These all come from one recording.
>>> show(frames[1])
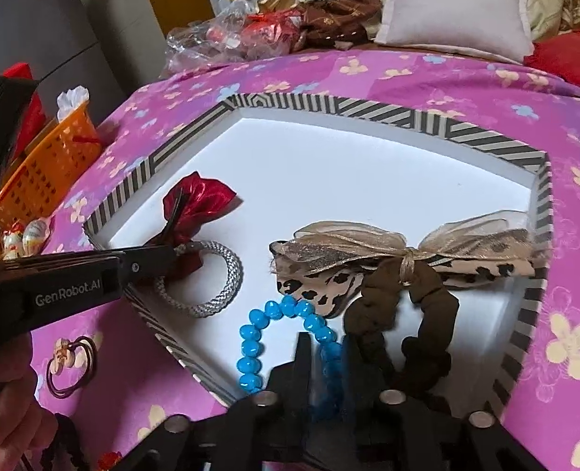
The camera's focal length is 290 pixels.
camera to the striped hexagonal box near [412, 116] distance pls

20.0 centimeters

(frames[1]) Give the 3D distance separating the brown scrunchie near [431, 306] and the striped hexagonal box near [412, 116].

15.7 centimeters

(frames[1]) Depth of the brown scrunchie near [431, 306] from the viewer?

11.3 centimeters

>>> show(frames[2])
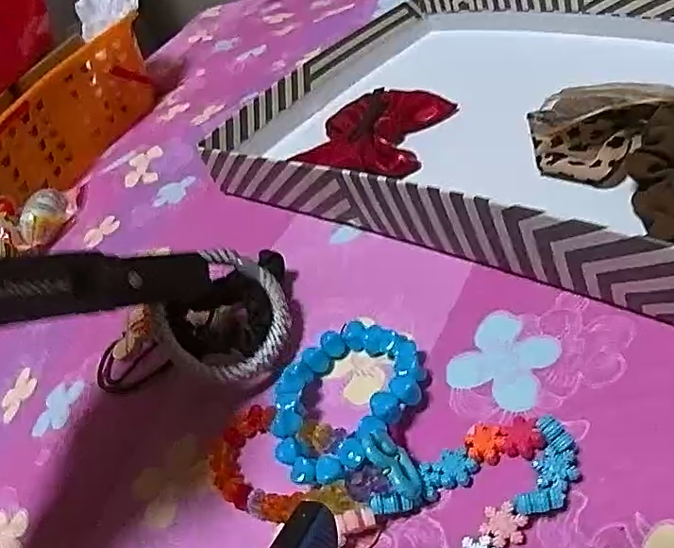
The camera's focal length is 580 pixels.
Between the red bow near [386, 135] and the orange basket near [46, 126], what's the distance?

43.2 centimeters

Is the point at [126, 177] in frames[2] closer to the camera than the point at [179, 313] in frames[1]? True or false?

false

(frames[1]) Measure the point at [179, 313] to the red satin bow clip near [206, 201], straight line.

8.9 centimeters

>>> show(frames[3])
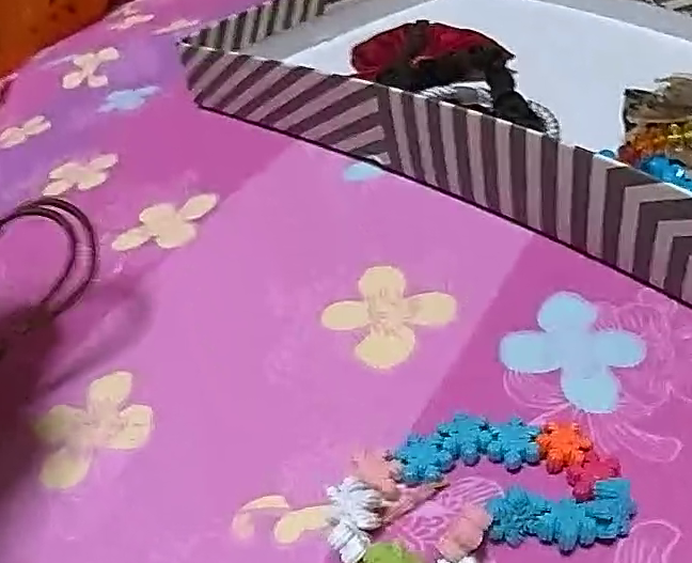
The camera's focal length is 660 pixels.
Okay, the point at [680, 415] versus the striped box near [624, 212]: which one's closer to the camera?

the point at [680, 415]

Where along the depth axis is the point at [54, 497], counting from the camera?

15.8 centimeters

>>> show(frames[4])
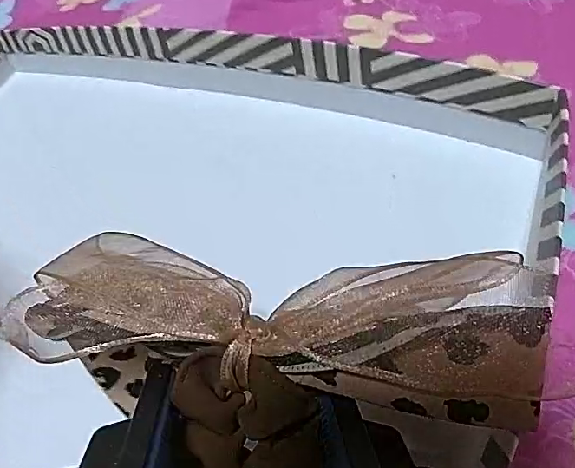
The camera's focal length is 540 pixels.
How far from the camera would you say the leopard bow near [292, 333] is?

10.5 centimeters

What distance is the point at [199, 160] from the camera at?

22.8 centimeters

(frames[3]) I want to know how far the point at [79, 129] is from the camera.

35.6 centimeters

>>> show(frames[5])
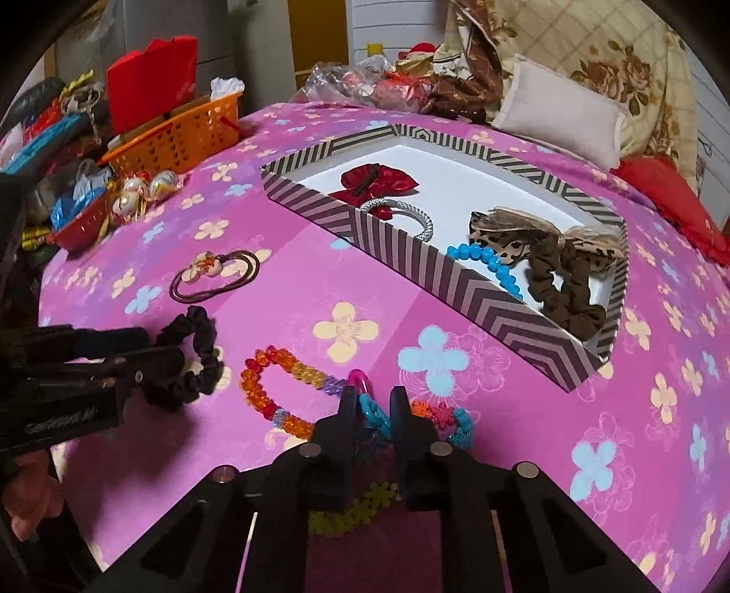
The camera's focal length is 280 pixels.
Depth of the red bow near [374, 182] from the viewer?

24.3 centimeters

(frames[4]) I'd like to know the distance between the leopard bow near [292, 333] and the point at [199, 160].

13.9 centimeters

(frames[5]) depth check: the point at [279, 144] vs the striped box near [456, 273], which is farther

the point at [279, 144]

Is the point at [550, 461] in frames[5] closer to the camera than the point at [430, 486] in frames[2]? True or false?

true

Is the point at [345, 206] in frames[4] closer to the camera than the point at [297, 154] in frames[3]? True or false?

true

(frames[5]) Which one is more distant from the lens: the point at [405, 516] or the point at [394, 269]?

the point at [394, 269]

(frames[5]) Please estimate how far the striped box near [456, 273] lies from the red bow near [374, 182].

15.0 centimeters

